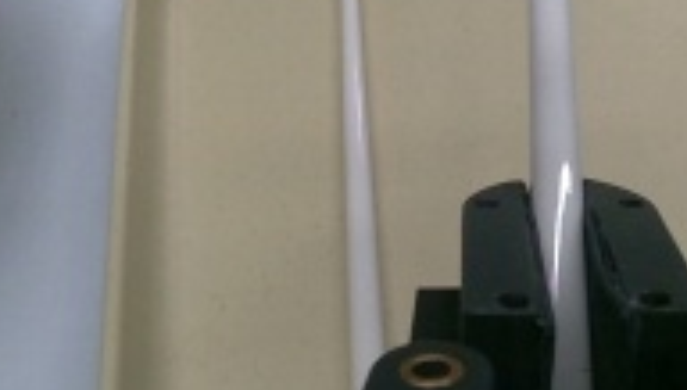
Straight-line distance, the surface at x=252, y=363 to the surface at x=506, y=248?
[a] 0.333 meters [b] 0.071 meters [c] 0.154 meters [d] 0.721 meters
b
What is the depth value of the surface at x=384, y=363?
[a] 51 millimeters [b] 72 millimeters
b
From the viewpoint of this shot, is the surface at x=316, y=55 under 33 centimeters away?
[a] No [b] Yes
b
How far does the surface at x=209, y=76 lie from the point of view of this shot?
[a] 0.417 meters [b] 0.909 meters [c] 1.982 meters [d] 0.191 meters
d
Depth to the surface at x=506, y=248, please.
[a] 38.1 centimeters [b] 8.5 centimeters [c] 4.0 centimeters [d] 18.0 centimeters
b
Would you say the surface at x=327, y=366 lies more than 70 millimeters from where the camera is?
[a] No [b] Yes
b
